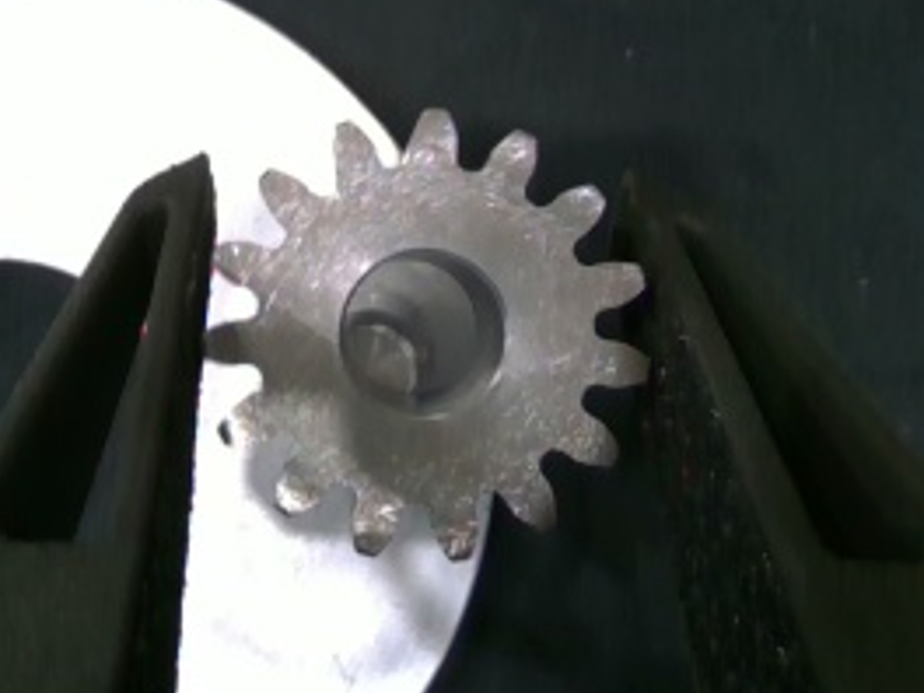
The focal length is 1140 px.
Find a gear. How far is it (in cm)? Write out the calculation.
Location: (428, 351)
Opposite edges: (419, 124), (435, 530)
Apparent size = sqrt((435 - 419)^2 + (530 - 124)^2) = 406 px
True size ≈ 4.0 cm
Depth = focal length * true size / apparent size = 1140 * 4.0 / 406 = 11.2 cm
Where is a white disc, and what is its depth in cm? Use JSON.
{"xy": [71, 71], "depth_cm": 16.1}
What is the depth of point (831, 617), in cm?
7.3
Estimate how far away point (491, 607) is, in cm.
16.5
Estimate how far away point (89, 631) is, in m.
0.070
